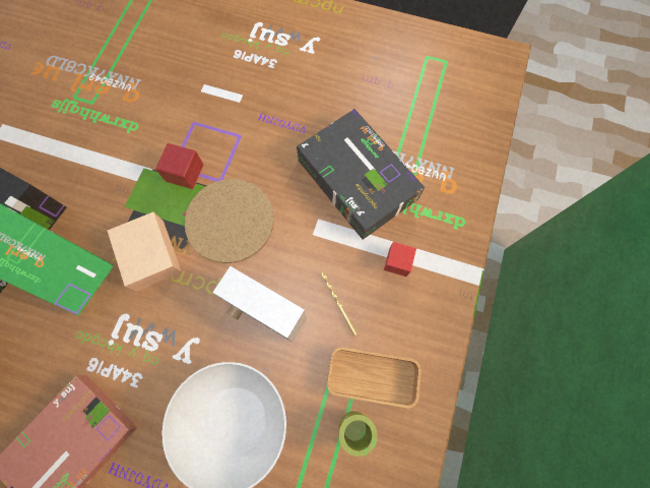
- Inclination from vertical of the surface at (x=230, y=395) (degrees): 90 deg
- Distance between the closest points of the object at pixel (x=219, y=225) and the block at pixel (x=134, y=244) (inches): 0.7 inches
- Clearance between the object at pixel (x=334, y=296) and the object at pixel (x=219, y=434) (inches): 3.5 inches
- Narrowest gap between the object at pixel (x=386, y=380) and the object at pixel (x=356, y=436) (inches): 0.4 inches
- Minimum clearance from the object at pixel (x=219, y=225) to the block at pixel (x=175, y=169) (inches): 0.3 inches
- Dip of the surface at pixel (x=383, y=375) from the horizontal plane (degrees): 0 deg
